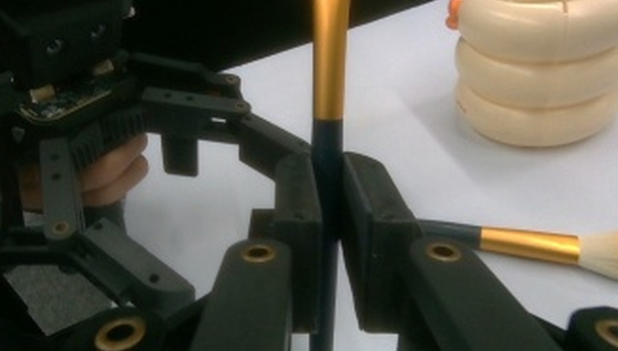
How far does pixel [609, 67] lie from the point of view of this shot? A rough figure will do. 24 centimeters from the camera.
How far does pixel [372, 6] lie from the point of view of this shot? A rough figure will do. 55 centimeters from the camera.
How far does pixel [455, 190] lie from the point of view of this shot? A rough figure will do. 27 centimeters from the camera.
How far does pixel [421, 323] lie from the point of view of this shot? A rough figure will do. 7 centimeters from the camera.
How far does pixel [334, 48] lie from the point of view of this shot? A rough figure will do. 8 centimeters from the camera.
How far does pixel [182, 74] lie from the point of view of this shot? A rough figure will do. 19 centimeters from the camera.
